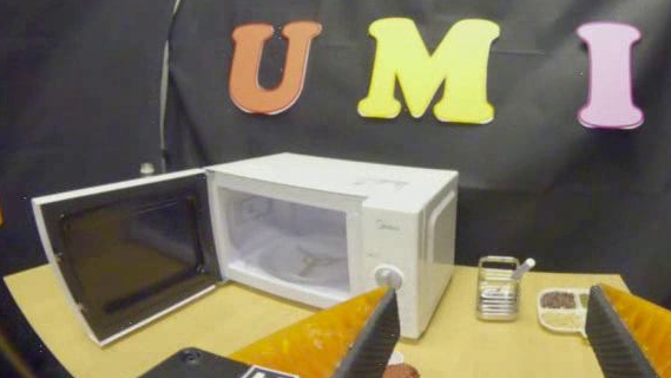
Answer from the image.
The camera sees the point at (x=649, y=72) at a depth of 61.1 centimetres.
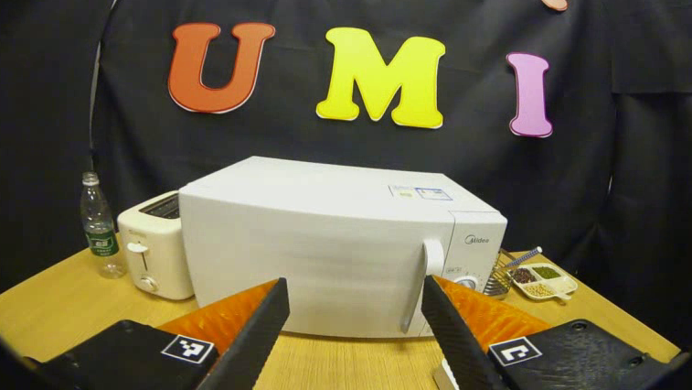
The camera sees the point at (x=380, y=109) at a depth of 71.6 centimetres.
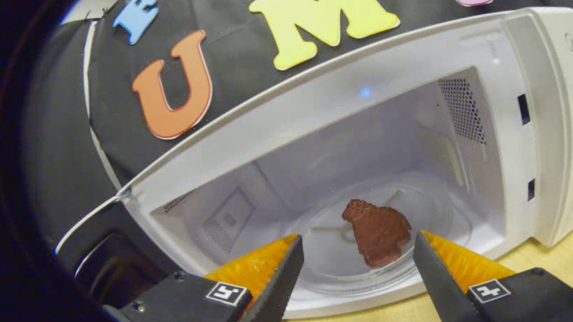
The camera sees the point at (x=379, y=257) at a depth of 21.1 centimetres.
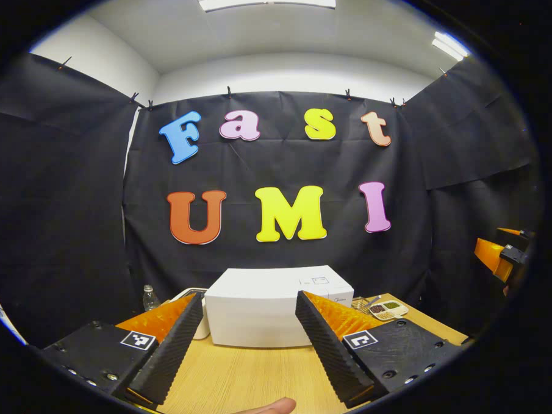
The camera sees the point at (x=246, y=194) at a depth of 93.2 centimetres.
